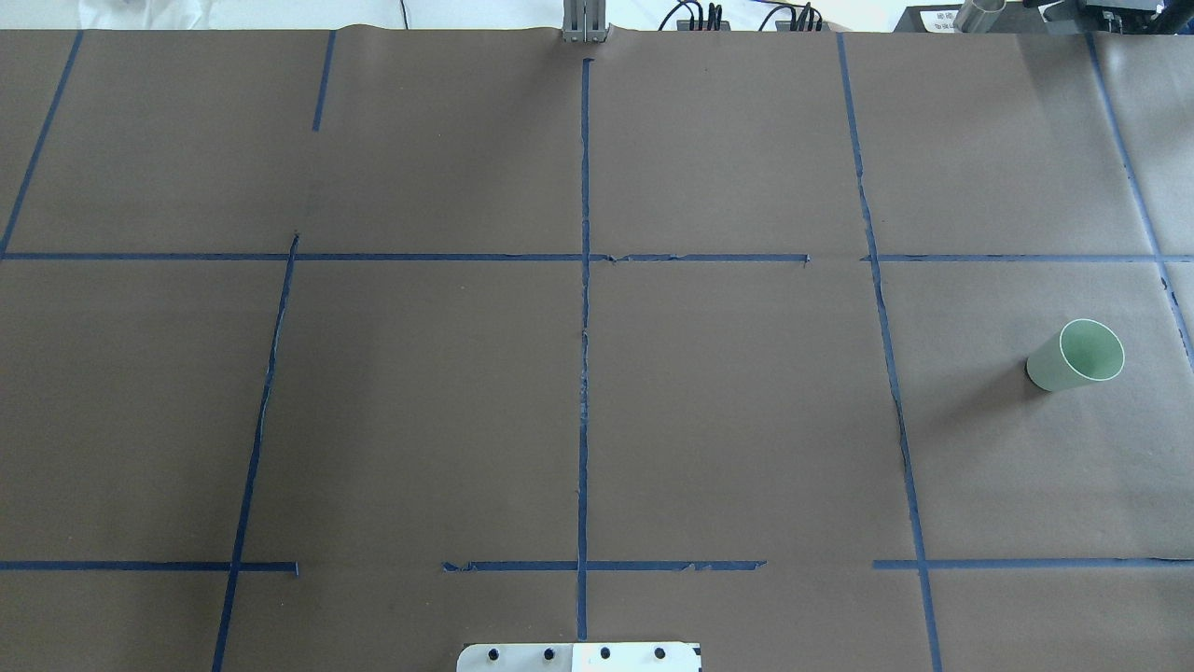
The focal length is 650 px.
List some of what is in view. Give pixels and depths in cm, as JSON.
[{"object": "aluminium frame post", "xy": [584, 21], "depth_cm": 99.4}, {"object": "metal cup", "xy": [977, 16], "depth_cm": 107.5}]
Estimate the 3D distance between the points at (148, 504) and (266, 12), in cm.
89.9
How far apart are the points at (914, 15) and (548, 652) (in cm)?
113.9
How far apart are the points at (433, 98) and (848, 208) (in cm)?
64.0
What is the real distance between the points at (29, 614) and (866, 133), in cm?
124.1
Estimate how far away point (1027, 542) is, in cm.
76.8
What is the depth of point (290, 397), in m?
0.82
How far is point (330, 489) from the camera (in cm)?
78.7
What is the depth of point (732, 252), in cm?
90.1
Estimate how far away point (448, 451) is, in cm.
80.3
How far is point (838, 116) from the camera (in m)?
0.98
